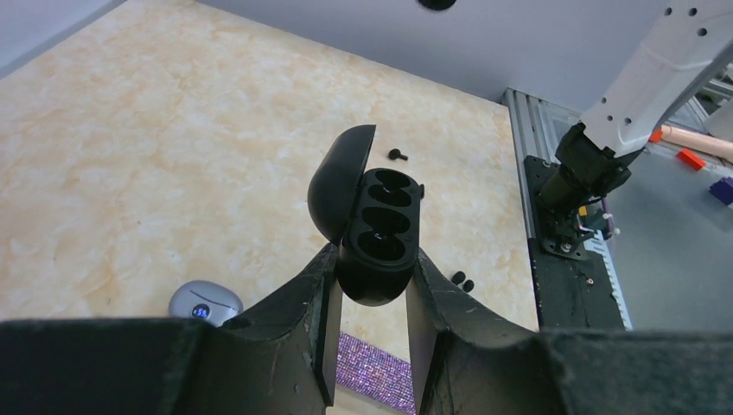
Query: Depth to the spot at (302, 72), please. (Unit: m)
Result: 0.627
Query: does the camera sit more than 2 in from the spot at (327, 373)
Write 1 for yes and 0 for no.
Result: 1
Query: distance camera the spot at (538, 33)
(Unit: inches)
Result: 27.2
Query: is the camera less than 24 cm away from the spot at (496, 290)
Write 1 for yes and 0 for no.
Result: 0
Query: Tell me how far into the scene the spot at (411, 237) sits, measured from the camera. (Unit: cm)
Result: 12.1
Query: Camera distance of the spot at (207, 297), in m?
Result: 0.330
